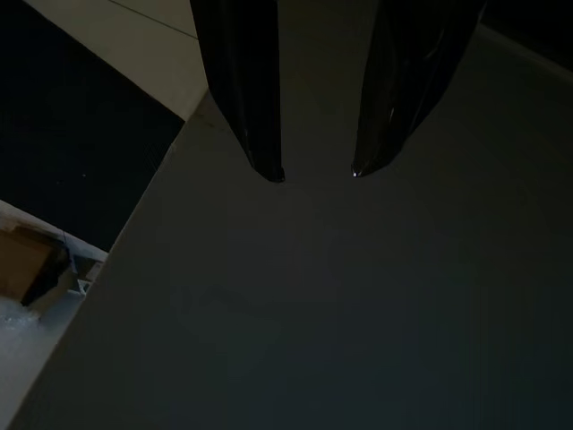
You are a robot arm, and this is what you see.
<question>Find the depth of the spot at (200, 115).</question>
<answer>10.9 inches</answer>
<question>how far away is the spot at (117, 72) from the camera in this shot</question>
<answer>35.8 inches</answer>
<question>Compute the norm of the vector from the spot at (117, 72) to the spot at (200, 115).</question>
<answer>31.0 inches</answer>
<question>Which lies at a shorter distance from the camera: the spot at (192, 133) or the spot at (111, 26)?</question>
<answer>the spot at (192, 133)</answer>
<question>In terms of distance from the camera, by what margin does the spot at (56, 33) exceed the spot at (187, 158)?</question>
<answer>23.8 inches</answer>
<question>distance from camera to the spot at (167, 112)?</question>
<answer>38.1 inches</answer>
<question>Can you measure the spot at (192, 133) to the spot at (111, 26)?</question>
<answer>30.6 inches</answer>
